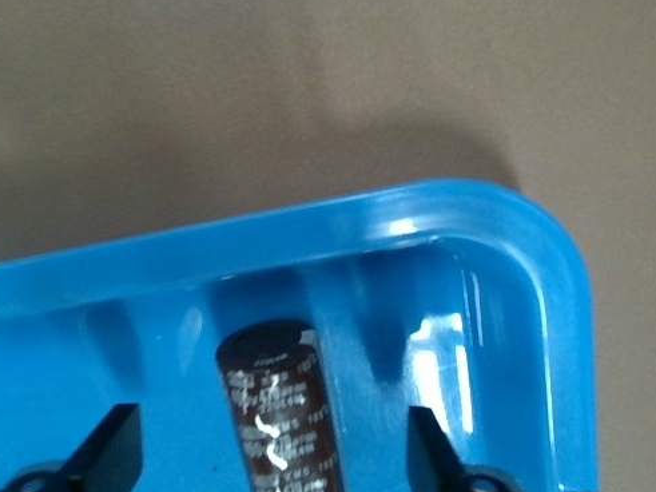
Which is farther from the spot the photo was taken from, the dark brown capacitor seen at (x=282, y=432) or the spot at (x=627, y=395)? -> The spot at (x=627, y=395) sits farther back.
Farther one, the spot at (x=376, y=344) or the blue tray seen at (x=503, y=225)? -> The spot at (x=376, y=344).
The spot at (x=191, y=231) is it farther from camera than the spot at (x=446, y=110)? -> no
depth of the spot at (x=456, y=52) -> The spot at (x=456, y=52) sits about 13.8cm away.
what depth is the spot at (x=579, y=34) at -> About 13.7cm.
